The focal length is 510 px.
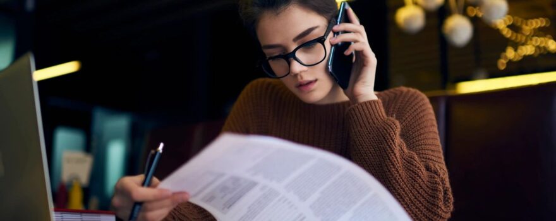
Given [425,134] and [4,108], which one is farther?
[425,134]

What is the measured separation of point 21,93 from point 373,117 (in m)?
0.60

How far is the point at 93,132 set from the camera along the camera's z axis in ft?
18.3

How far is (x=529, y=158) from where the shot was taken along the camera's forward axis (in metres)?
1.12

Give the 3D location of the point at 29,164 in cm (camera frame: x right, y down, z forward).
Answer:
(-27, 6, 55)

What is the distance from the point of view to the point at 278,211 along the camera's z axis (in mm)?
653

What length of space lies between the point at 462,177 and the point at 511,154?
12 cm

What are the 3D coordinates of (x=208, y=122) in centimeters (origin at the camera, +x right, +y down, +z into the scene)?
(-24, 4, 178)

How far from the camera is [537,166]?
1.11 meters

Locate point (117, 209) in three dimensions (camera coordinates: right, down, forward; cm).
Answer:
(-22, 14, 71)

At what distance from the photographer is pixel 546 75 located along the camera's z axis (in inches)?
127

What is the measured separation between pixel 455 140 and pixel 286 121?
419mm

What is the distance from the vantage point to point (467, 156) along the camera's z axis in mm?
1208

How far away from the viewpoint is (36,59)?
4.18m

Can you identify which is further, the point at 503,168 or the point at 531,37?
the point at 531,37

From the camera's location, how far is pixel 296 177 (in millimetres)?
650

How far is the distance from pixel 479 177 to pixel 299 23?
1.84ft

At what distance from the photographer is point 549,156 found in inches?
43.3

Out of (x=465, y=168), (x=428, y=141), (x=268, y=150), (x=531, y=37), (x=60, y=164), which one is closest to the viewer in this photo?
(x=268, y=150)

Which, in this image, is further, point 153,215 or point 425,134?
point 425,134

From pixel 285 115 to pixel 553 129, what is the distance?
61cm

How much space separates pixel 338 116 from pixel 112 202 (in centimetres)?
62

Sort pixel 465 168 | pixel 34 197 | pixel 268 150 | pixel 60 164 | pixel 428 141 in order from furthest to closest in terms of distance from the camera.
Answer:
1. pixel 60 164
2. pixel 465 168
3. pixel 428 141
4. pixel 268 150
5. pixel 34 197
